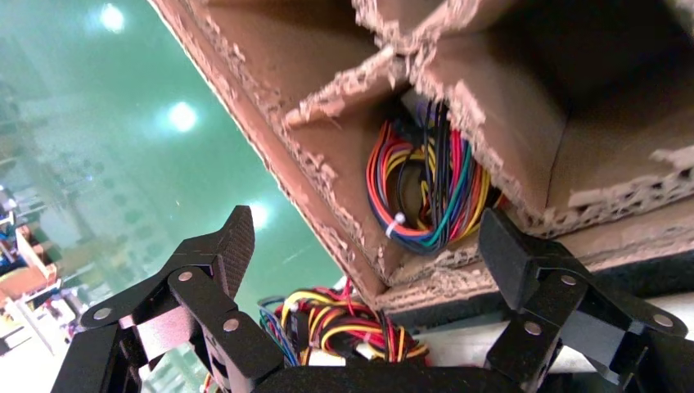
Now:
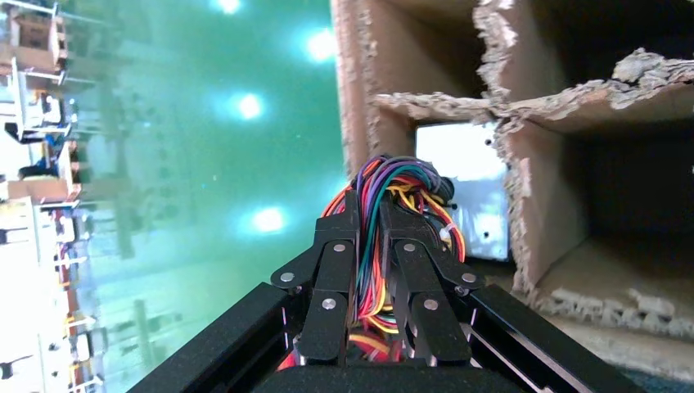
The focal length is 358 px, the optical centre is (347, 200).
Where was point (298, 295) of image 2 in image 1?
on the gripper
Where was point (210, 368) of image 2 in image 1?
on the gripper
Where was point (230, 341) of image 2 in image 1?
on the gripper
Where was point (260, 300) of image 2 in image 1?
on the gripper
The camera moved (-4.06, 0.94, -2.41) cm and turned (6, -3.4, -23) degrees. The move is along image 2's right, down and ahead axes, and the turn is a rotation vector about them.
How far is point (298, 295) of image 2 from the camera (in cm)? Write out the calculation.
Same point in image 1: it moves with the camera, so can't triangulate
Estimated depth ~ 10.3 cm
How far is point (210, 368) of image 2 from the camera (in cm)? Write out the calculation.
Same point in image 1: it moves with the camera, so can't triangulate
Estimated depth ~ 7.6 cm
